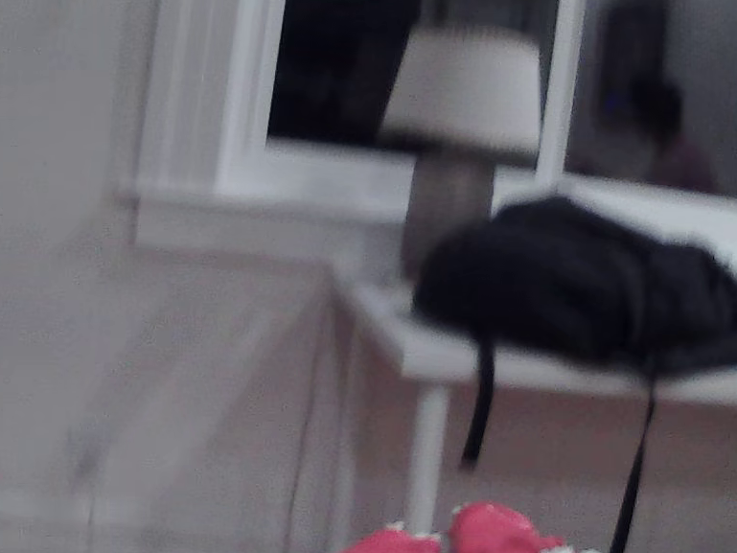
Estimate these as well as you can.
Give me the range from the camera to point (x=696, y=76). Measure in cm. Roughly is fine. 164 centimeters
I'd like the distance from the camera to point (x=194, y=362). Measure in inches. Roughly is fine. 62 inches
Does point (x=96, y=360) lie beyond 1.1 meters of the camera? yes
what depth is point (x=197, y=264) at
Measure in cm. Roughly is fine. 155 centimeters
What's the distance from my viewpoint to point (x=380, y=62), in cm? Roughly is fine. 158 centimeters
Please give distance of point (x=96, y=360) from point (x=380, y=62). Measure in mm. 555 millimeters
